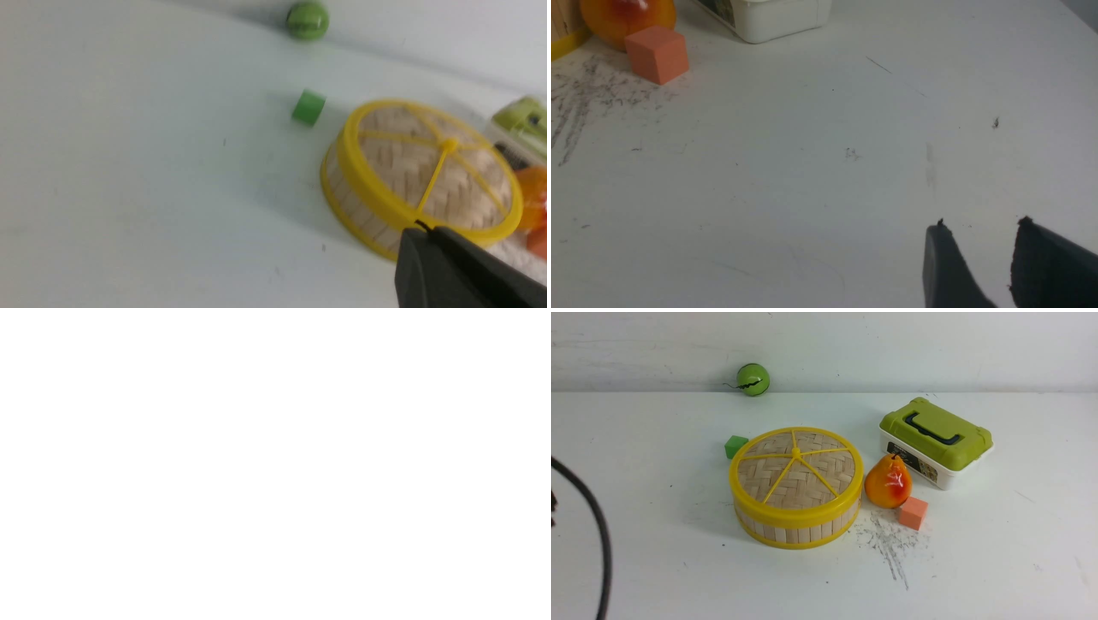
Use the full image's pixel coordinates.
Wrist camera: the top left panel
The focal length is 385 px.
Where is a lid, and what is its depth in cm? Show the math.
Position in the image: (431, 169)
Edge pixels: (338, 134), (499, 240)
Apparent size = sqrt((499 - 338)^2 + (240 - 134)^2) = 193 px
Actual size: about 19.0 cm
Depth = focal length * actual size / apparent size = 385 * 19.0 / 193 = 37.9 cm
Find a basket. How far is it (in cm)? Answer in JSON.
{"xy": [354, 210], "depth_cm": 41.4}
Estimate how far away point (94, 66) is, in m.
0.488
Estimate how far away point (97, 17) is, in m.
0.554
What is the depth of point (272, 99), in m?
0.556
